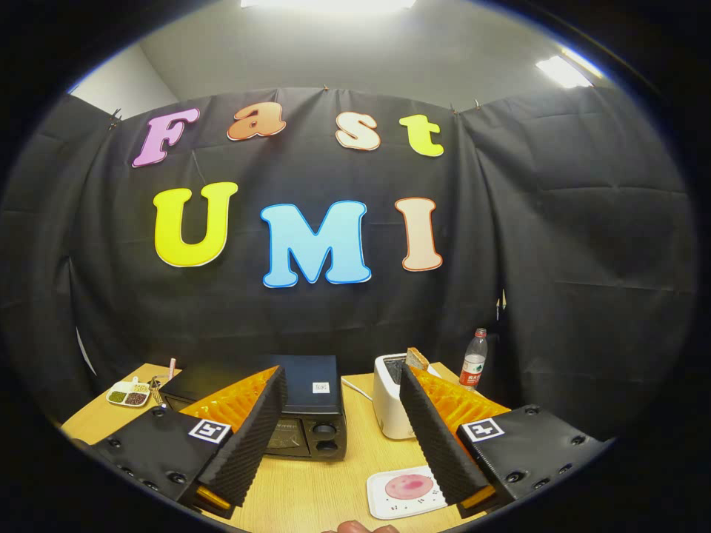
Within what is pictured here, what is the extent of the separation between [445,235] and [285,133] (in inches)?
30.08

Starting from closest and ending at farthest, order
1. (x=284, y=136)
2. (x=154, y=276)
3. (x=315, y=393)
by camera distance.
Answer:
(x=315, y=393), (x=154, y=276), (x=284, y=136)

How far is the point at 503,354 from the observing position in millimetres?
744

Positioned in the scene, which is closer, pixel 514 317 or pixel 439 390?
pixel 439 390

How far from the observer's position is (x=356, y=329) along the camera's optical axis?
0.769m

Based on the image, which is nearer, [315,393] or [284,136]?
[315,393]

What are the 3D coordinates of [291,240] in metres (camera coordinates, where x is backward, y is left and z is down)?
(-0.729, 0.201, -0.093)

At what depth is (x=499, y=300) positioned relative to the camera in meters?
0.824

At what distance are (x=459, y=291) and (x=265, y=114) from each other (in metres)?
1.131

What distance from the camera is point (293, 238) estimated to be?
28.82 inches

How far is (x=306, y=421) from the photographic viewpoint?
27.2 centimetres

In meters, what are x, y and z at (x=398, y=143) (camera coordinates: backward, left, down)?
(-0.856, -0.184, -0.588)

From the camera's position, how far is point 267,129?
28.59 inches

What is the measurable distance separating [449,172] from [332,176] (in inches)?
19.99

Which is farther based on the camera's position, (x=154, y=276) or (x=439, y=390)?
(x=154, y=276)

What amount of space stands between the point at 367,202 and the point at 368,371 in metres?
0.682

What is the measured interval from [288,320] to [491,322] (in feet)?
2.564

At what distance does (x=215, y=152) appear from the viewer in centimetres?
66.9

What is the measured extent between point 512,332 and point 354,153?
96.7 cm

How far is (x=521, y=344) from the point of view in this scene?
65.7cm

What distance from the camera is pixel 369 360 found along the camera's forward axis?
775 millimetres

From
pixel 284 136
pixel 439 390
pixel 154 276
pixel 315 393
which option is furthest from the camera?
pixel 284 136

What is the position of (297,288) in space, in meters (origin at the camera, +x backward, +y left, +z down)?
(-0.727, 0.181, 0.078)
